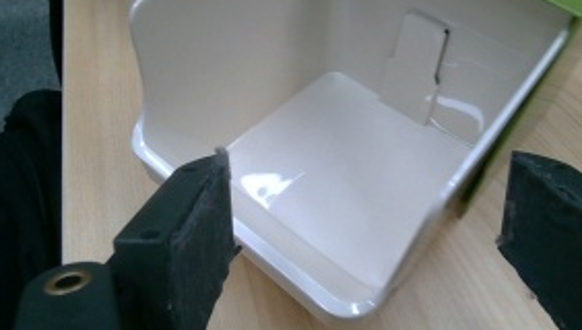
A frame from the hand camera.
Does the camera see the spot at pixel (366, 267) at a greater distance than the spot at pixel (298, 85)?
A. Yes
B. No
B.
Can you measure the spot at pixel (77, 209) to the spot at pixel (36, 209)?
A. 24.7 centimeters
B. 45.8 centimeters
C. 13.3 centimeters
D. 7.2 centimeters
D.
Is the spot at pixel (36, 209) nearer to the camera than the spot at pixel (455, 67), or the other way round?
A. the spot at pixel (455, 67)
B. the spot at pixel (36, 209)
A.
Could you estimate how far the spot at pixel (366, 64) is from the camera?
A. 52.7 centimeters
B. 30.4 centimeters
B.
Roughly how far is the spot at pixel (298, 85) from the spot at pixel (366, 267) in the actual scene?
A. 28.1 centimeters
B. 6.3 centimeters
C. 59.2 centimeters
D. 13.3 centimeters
D.
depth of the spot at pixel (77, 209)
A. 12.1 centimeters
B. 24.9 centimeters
B.
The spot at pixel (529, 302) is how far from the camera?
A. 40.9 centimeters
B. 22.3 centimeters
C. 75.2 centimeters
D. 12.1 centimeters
B.
